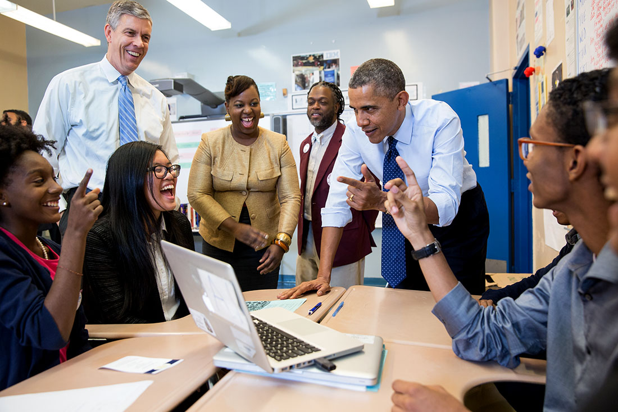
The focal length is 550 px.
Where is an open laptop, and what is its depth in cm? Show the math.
Pixel: (241, 326)
Edges: (161, 246), (341, 356)
Size in pixels = √((341 − 161)² + (356 − 246)²) = 211 px
Physical size ≈ 41.9 cm
Distance = focal length × physical size ÷ size in pixels = 550 × 41.9 ÷ 211 = 109.2 cm
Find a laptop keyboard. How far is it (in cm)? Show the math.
Pixel: (281, 342)
Edges: (251, 317), (316, 351)
Size in pixels = √((316 − 251)² + (351 − 317)²) = 73 px
Physical size ≈ 15.1 cm
Distance = focal length × physical size ÷ size in pixels = 550 × 15.1 ÷ 73 = 113.8 cm
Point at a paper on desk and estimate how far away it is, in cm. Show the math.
Pixel: (141, 364)
Edges: (99, 368), (181, 361)
Size in pixels = √((181 − 99)² + (368 − 361)²) = 82 px
Physical size ≈ 17.7 cm
Distance = focal length × physical size ÷ size in pixels = 550 × 17.7 ÷ 82 = 118.7 cm
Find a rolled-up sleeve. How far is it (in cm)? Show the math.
Pixel: (446, 166)
Edges: (444, 225), (448, 105)
Size in pixels = √((448 − 444)² + (225 − 105)²) = 120 px
Physical size ≈ 37.7 cm
Distance = focal length × physical size ÷ size in pixels = 550 × 37.7 ÷ 120 = 172.8 cm
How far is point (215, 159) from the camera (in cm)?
246.1
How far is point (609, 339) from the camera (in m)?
0.943
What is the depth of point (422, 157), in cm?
185.9
